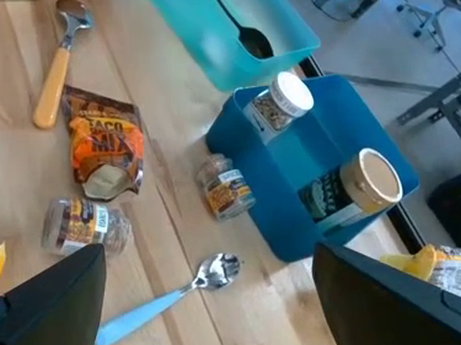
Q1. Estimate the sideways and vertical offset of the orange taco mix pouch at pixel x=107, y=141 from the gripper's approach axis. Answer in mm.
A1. It's 76 mm left and 22 mm down.

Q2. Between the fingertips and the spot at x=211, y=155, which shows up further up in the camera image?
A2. In the camera image, the spot at x=211, y=155 appears further up.

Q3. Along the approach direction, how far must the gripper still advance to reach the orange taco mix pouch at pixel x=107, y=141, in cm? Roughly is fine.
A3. Something like 25 cm.

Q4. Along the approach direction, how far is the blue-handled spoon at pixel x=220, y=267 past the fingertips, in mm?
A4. Something like 215 mm.

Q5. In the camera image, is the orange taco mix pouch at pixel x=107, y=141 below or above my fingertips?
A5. The orange taco mix pouch at pixel x=107, y=141 appears above the fingertips in the camera image.

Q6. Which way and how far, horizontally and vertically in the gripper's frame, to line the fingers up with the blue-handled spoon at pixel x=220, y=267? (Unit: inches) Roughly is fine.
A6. Move the gripper 1 in right and 5 in down.

